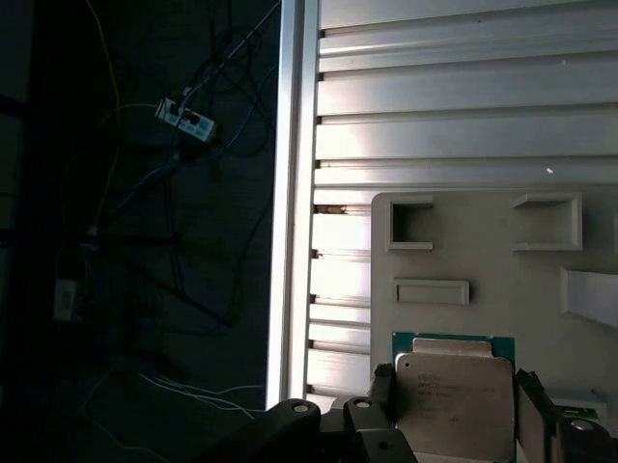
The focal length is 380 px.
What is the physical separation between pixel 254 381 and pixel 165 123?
84.7 cm

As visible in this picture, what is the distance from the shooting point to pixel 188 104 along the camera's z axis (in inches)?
47.62

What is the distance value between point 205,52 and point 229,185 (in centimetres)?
43.7

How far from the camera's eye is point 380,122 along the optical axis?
299 mm

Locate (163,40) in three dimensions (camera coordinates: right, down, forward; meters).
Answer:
(-0.467, -0.644, 1.234)

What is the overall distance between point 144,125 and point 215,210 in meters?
0.39

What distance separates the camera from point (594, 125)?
263 millimetres

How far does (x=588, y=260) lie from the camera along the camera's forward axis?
25.4cm

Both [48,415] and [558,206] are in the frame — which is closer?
[558,206]

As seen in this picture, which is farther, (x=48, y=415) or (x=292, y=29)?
(x=48, y=415)

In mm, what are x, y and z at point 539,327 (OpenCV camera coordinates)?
(158, 60, 258)

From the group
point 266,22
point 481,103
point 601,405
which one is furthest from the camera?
point 266,22

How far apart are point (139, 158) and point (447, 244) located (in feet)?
3.91

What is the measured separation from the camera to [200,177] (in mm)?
1184

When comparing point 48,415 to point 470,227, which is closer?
point 470,227

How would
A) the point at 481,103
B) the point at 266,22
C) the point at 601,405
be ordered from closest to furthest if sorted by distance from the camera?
the point at 601,405, the point at 481,103, the point at 266,22

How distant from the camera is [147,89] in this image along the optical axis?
1240 millimetres

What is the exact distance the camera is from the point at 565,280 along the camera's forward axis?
251mm

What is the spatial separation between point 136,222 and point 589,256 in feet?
4.04

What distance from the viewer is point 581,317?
0.834ft

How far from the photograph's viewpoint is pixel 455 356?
15.6 centimetres

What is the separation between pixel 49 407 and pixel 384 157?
1.53m

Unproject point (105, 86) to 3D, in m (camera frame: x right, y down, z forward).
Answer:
(-0.683, -0.517, 1.285)
